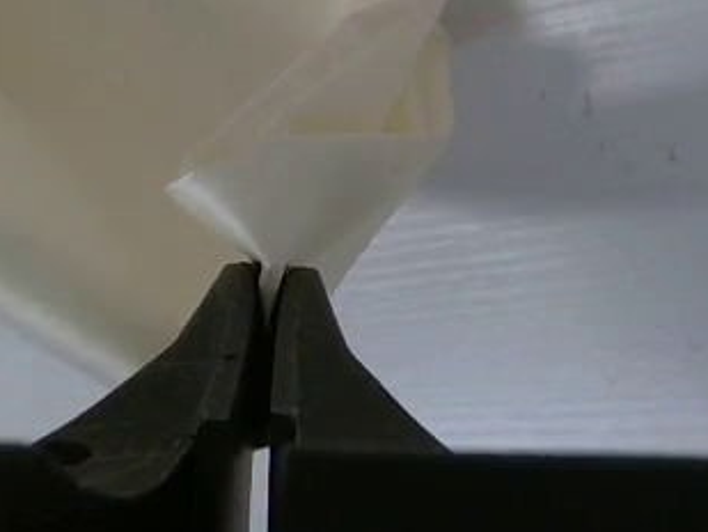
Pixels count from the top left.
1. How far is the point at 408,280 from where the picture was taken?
24.6 cm.
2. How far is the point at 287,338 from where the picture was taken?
11.0 cm.
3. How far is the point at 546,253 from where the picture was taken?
22.9 cm.
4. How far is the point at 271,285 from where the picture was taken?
13.6 cm.
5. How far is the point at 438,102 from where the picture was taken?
21.7 cm.
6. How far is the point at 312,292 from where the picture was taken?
13.1 cm.
